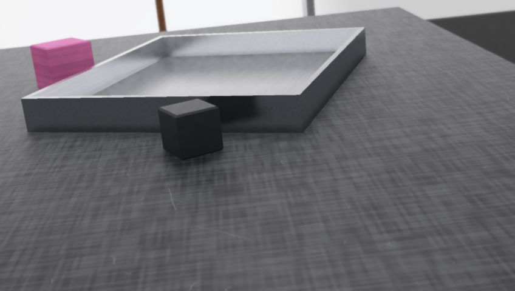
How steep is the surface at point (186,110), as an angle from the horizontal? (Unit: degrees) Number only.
2
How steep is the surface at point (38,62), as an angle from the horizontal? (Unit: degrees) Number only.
90
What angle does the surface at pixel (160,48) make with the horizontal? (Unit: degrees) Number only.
90
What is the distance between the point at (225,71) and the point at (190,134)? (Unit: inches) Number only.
7.2
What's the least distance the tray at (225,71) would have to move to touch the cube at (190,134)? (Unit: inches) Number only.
0.5
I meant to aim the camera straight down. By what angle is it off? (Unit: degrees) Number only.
72
